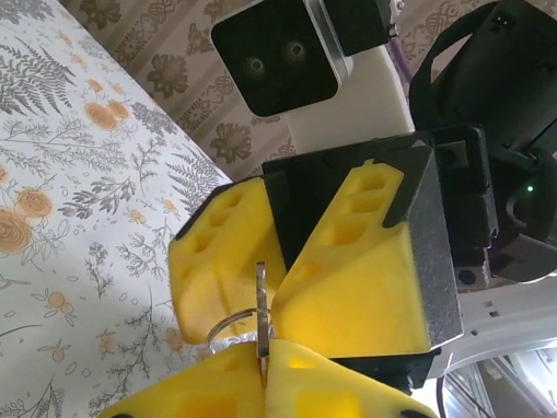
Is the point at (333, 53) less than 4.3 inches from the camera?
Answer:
No.
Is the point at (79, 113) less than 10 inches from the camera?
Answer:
No.
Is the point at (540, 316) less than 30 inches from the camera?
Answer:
Yes.
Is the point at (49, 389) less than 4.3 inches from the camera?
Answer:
No.
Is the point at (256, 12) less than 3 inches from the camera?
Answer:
No.
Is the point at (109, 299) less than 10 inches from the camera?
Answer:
No.
